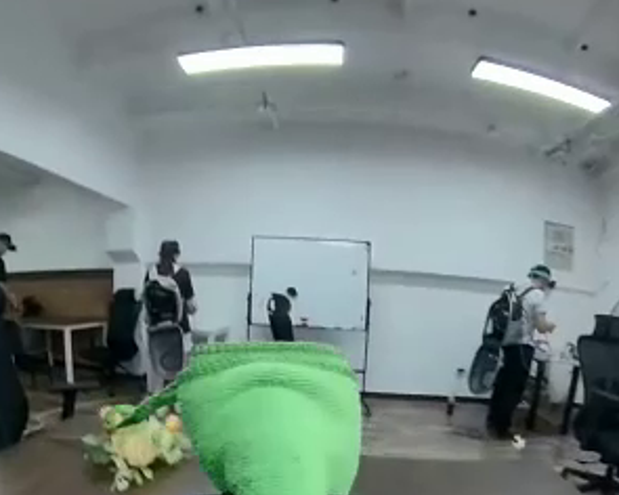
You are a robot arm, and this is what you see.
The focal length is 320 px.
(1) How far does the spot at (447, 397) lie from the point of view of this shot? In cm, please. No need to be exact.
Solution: 316cm.
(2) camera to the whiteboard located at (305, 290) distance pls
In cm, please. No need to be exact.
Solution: 314cm.
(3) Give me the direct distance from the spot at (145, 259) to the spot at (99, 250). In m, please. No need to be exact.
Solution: 0.71m.
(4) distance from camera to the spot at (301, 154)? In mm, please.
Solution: 3676mm.
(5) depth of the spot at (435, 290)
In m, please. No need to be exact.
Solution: 3.38m.
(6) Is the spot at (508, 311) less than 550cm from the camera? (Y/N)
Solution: Y.
